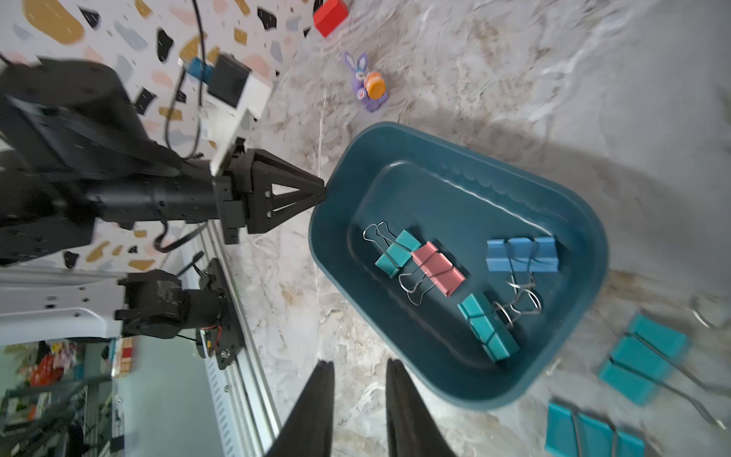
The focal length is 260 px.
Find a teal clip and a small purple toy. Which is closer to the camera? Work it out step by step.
Teal clip: at (496, 338), depth ~ 21.0 cm
Small purple toy: at (369, 83), depth ~ 33.4 cm
Compare the depths: 21.0 < 33.4
Answer: teal clip
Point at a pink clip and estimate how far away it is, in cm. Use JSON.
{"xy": [430, 259], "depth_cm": 26.1}
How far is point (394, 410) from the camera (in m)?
0.073
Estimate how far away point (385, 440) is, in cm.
26.6
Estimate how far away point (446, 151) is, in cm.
23.1
